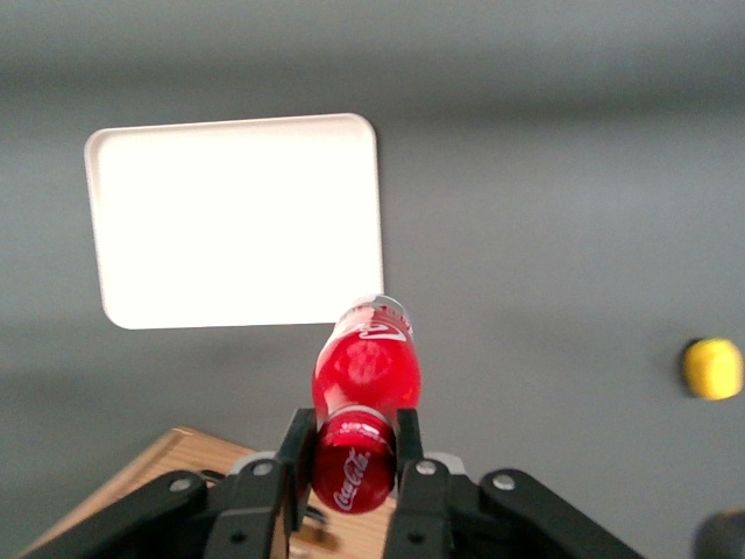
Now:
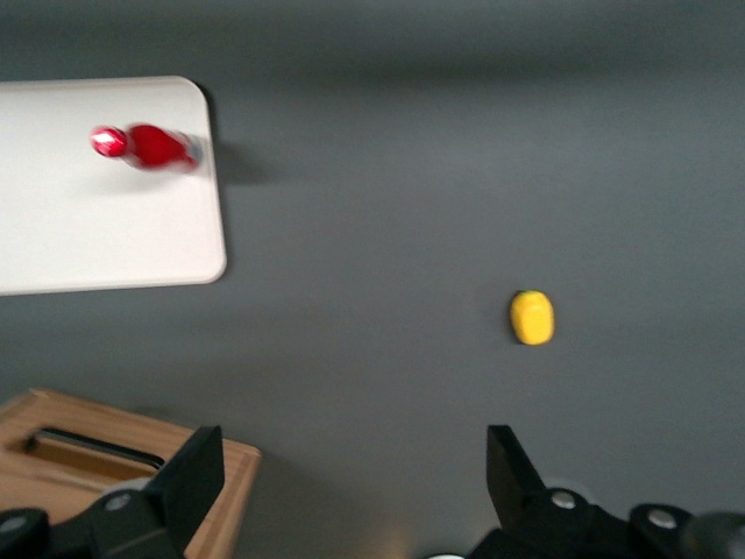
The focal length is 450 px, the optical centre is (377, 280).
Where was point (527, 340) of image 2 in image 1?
[710, 394]
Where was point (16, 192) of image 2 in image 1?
[178, 226]
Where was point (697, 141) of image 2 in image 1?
out of view
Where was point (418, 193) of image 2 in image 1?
[587, 231]
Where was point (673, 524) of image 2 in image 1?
on the gripper
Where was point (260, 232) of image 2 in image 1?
[417, 269]
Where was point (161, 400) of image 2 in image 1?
hidden
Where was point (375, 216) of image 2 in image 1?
[539, 254]
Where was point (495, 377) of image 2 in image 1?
[662, 433]
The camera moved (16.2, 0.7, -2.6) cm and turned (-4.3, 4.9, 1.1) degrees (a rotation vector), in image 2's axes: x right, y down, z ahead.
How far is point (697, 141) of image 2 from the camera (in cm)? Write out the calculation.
Same point in image 1: out of view, so can't triangulate
Estimated depth ≈ 61.8 cm
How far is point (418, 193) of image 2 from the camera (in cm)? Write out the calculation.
Same point in image 1: (587, 231)
Lens distortion: small
Corrected for the turn = (587, 231) rotated by (4.3, -4.9, -1.1) degrees = (543, 195)
Shift in x = 543 − 418 = 125 px
Pixels from centre = 543 − 377 = 166 px
Depth = (focal length × move right − pixels from centre × move ahead) ÷ shift = (450 × 16.2 − 166 × (-2.6)) ÷ 125 = (7290 − (-431.6)) ÷ 125 = 7721.6 ÷ 125 = 61.8 cm
